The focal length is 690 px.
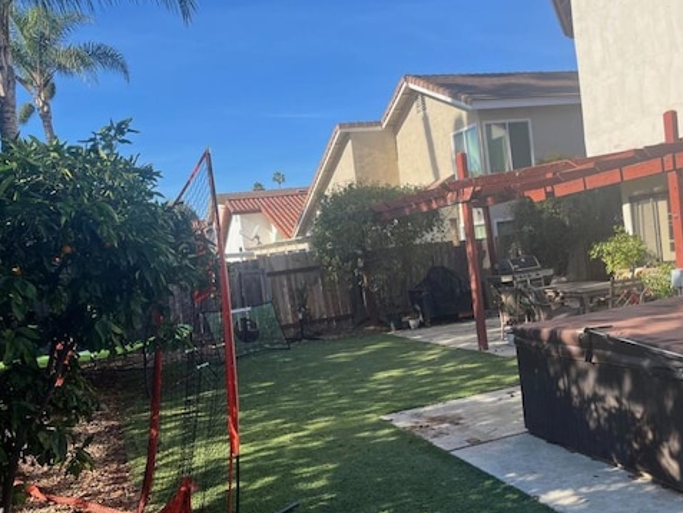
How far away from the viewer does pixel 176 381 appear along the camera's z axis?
7.24m

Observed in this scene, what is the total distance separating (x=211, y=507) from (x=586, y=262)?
47.1 feet

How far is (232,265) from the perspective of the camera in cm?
1573

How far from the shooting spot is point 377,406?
25.8 feet

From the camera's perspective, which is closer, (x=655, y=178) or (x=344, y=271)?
(x=655, y=178)

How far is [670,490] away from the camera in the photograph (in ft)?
14.1

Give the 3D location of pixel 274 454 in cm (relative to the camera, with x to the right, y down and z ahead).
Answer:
(-63, 186, 643)

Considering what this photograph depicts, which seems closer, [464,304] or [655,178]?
[655,178]

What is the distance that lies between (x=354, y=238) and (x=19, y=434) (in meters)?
11.8

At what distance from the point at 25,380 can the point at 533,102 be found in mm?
16460

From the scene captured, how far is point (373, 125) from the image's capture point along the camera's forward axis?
886 inches

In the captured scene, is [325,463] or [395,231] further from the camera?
[395,231]

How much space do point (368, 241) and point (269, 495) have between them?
34.3 feet

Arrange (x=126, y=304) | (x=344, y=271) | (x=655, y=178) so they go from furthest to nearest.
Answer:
1. (x=344, y=271)
2. (x=655, y=178)
3. (x=126, y=304)

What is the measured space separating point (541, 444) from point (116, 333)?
361cm

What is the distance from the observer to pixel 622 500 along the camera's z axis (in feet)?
14.0

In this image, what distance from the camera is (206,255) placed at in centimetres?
439

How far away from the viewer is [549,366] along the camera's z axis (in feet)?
18.0

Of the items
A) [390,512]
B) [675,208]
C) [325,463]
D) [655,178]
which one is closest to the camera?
[390,512]

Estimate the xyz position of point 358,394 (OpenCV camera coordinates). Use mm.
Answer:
(221, 1758, 8675)

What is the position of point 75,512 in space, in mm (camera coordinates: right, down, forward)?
(-2095, 2019, 5501)

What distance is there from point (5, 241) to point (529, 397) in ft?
13.9

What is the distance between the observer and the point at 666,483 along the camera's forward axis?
434 cm
